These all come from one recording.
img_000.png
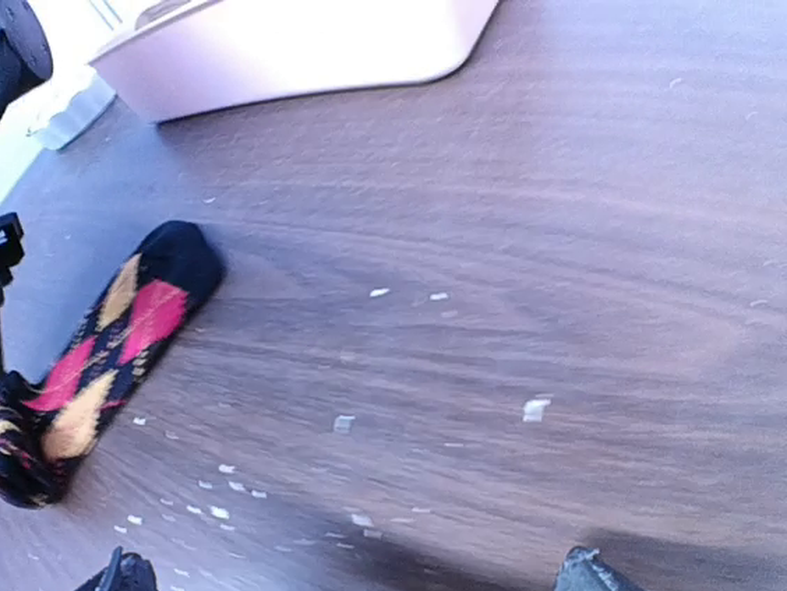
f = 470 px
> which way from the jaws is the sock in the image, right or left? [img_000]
left
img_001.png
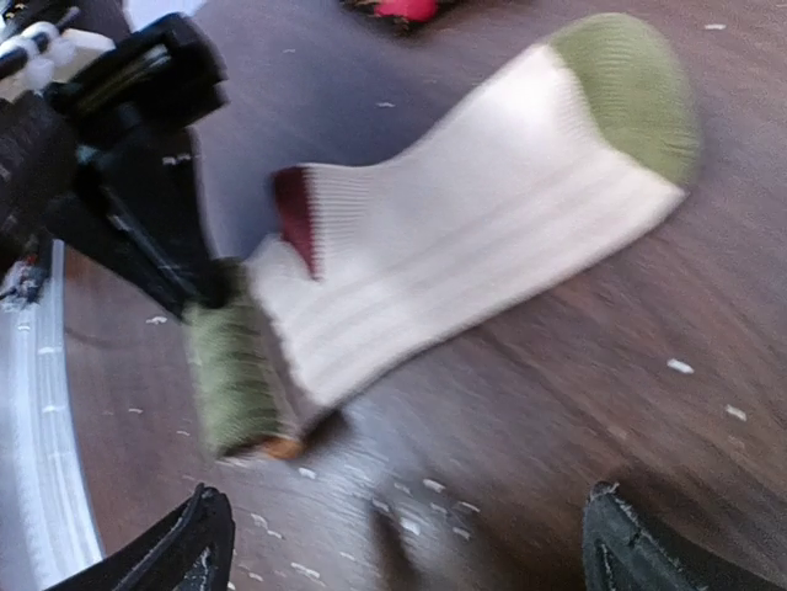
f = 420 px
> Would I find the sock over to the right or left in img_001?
right
